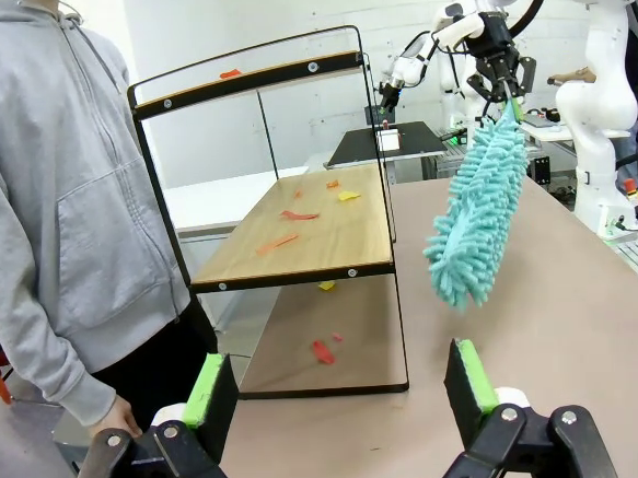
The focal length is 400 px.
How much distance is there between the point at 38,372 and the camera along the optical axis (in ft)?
1.205

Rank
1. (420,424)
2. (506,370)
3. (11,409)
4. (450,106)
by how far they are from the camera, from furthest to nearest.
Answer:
1. (450,106)
2. (11,409)
3. (506,370)
4. (420,424)

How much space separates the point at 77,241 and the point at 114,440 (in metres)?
0.455

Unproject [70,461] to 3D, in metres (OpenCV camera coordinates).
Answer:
(-0.703, 0.636, 0.845)

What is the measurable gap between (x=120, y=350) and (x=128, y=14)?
1886mm

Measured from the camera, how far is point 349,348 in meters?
0.494

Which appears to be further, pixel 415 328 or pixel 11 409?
pixel 11 409

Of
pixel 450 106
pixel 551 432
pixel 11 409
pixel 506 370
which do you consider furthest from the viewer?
pixel 450 106

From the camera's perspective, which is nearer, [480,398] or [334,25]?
[480,398]

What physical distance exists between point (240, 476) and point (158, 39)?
227.7 cm

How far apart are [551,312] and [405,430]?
0.268m

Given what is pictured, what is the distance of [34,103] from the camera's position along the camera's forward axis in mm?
386

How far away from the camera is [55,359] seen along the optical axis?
0.383 meters

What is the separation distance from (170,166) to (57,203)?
1.682 meters

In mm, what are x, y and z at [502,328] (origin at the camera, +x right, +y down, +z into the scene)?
(236, 115, 464)

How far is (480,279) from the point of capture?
1.314ft

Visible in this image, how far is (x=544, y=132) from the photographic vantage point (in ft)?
6.067

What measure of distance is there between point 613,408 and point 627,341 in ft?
0.389

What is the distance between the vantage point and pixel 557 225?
2.262ft

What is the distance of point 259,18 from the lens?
3.156 m

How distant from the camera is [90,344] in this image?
1.573 ft

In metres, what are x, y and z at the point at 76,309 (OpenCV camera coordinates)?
(-0.323, 0.094, 0.456)
